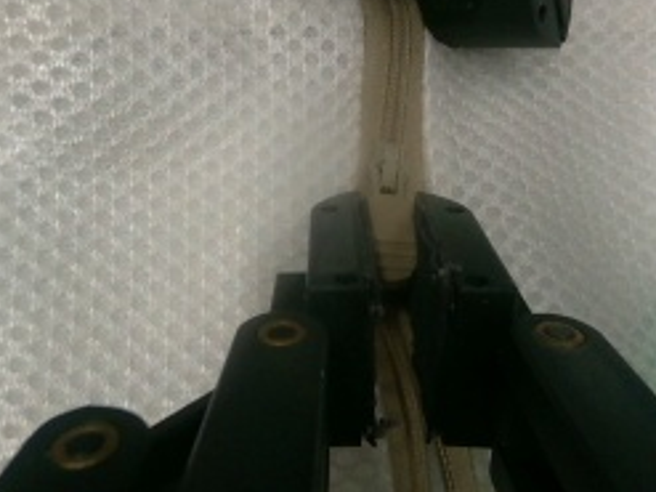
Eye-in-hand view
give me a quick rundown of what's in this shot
A black two-jaw gripper is holding the pull of a tan zipper over a whitish, bubble-textured surface, with another black part at the top edge.
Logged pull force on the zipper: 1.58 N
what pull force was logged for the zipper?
1.58 N
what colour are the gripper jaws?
The gripper jaws are black.
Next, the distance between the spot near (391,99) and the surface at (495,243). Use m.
0.036 metres
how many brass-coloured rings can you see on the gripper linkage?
There are three brass-coloured rings.
